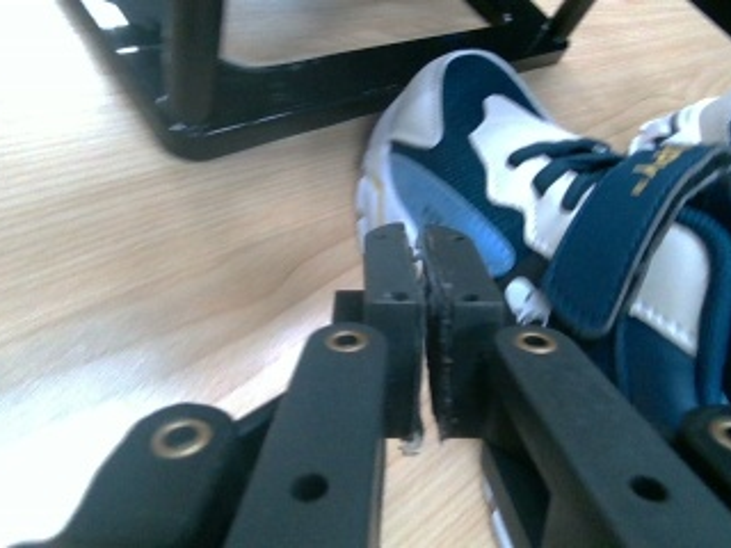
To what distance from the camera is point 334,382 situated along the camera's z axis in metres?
0.067

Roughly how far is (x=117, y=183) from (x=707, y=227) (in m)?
0.172

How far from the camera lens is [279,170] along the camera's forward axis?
0.644ft

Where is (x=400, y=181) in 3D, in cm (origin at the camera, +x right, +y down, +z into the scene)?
(1.2, -3.2, 17.4)

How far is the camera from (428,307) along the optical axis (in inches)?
3.72

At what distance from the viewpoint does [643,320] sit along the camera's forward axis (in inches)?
4.14

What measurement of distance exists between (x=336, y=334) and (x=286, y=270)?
9.9 centimetres

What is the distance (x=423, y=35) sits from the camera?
28.2 cm

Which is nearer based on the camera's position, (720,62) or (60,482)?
(60,482)

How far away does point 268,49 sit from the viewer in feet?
0.754

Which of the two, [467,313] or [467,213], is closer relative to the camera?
[467,313]

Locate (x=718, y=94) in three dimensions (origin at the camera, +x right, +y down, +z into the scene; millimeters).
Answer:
(283, -144, 385)

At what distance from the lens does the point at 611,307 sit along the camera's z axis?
108 millimetres

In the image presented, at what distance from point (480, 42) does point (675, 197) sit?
0.199m

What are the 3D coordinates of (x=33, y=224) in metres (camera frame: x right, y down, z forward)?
(-0.101, -0.015, 0.153)

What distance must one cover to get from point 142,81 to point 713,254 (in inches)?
7.24

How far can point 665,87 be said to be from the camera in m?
0.358

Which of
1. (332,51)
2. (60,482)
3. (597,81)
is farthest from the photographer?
(597,81)

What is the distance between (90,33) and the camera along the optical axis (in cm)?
19.5

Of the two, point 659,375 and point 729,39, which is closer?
point 659,375

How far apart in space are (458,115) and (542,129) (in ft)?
0.099

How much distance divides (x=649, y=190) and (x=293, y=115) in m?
0.136

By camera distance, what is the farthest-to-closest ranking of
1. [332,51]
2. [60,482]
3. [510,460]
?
[332,51]
[60,482]
[510,460]
